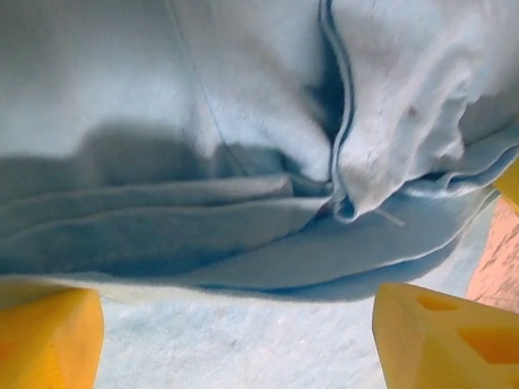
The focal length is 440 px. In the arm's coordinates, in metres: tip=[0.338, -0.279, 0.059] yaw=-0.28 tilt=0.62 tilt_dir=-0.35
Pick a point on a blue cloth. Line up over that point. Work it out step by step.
Blue cloth: at (199, 85)
Spot straight below the gripper: (170, 231)
Error right in the picture ≈ 0.016 m
Error up in the picture ≈ 0.035 m
Picture right, in the arm's axes = (cos(yaw), sin(yaw)) = (cos(-0.28), sin(-0.28)) = (0.961, -0.276)
Picture up, in the arm's axes = (-sin(yaw), cos(yaw)) = (0.276, 0.961)
Move = error right * picture right + error up * picture up = 0.016 * (0.961, -0.276) + 0.035 * (0.276, 0.961) = (0.025, 0.029) m
Target = tip + move = (0.338, -0.279) + (0.025, 0.029) = (0.363, -0.250) m
Length of the move = sqrt(0.025^2 + 0.029^2) = 0.038 m
Lined up before the move (within 0.02 m)? 0.038 >= 0.02, so no
